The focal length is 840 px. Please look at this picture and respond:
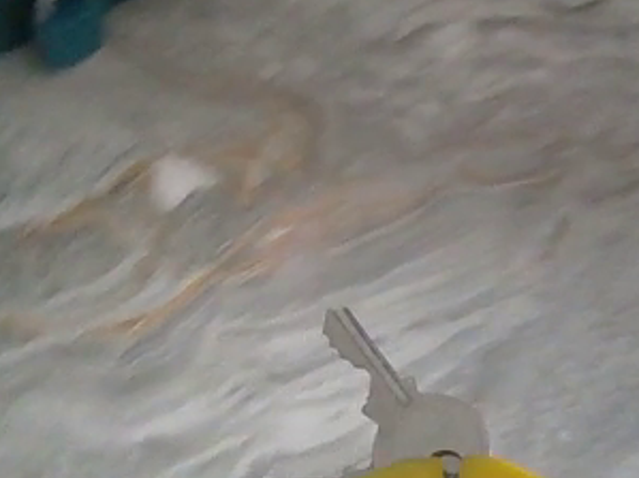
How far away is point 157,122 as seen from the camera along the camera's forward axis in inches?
11.60

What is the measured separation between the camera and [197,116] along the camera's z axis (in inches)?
11.80

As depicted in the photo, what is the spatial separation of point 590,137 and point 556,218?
1.81 inches

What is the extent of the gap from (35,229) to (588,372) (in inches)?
7.98

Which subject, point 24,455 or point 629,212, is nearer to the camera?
point 24,455

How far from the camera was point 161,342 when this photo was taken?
273 mm

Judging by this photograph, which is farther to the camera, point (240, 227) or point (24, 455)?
point (240, 227)

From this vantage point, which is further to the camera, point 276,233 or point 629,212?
point 629,212

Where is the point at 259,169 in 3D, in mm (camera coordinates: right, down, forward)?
(-20, -25, 301)

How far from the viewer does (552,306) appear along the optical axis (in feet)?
1.05

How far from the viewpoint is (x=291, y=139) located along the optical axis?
308mm

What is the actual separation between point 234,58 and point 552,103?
13.8 cm

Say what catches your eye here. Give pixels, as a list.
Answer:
- small silver key [383, 387]

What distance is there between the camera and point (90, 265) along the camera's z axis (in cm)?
27.3

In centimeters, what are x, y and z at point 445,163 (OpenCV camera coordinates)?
(5.0, -3.0, 32.5)

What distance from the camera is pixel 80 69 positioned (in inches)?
11.51

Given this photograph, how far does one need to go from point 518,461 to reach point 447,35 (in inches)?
6.82

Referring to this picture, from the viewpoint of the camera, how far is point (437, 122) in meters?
0.33
